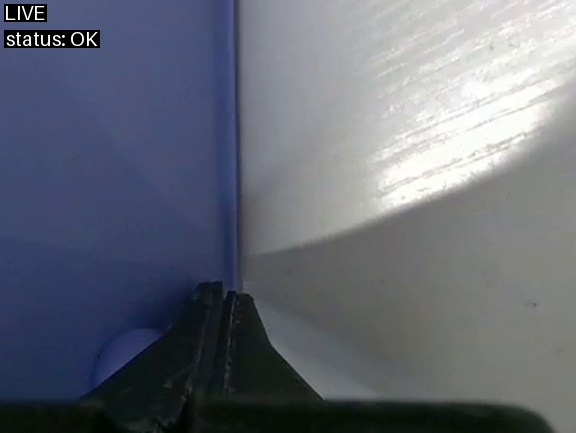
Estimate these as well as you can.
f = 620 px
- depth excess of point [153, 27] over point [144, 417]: 5cm
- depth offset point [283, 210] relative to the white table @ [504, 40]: 4cm
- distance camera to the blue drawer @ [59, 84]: 11cm
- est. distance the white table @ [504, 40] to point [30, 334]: 10cm
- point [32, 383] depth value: 12cm
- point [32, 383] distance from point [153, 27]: 8cm
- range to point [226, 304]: 13cm
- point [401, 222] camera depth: 13cm
